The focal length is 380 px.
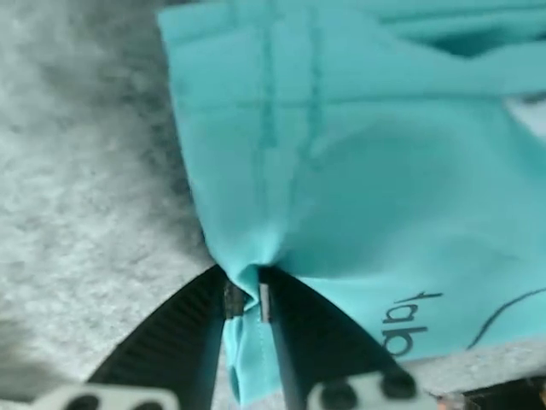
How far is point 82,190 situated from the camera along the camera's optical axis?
0.341 feet

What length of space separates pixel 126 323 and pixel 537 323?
17.5 cm

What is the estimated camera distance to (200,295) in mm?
110

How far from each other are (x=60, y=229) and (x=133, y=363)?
5.0 centimetres

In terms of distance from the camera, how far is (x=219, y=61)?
8.2 cm

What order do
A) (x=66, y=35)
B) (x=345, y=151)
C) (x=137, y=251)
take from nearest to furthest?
(x=66, y=35)
(x=345, y=151)
(x=137, y=251)

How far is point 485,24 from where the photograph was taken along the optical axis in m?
0.085

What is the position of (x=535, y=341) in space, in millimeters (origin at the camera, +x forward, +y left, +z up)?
(201, -138, -71)

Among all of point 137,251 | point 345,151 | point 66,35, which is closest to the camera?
point 66,35

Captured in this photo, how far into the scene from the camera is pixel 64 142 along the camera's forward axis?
93mm

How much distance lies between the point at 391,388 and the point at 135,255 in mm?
88

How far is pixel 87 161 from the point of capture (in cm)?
9.8

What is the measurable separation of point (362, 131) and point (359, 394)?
0.195ft

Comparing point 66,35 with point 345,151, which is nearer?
point 66,35

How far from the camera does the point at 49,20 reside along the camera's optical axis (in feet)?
0.241

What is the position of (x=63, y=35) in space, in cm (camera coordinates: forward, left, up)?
(7.6, 4.1, 3.4)

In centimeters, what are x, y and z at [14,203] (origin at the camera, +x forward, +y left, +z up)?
(10.4, 6.9, 0.1)

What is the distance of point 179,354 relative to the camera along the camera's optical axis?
9.0cm

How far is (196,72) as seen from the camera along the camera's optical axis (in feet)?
0.271

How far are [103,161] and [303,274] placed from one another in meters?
0.071

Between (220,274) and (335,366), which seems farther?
(220,274)

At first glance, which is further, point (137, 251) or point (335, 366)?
point (137, 251)

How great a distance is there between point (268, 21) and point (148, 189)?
55 millimetres
